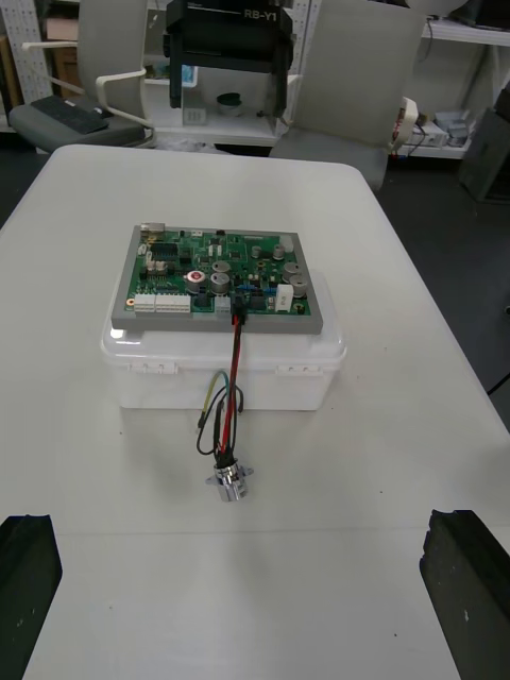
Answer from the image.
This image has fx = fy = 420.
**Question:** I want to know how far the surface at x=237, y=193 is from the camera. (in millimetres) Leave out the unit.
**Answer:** 880

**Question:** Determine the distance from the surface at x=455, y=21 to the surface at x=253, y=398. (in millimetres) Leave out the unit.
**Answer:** 2923

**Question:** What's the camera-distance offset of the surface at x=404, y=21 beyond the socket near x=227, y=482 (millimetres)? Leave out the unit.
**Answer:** 1239

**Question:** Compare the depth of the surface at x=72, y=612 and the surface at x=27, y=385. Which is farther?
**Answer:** surface at x=27, y=385

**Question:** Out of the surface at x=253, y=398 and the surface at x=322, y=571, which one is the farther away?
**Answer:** surface at x=253, y=398

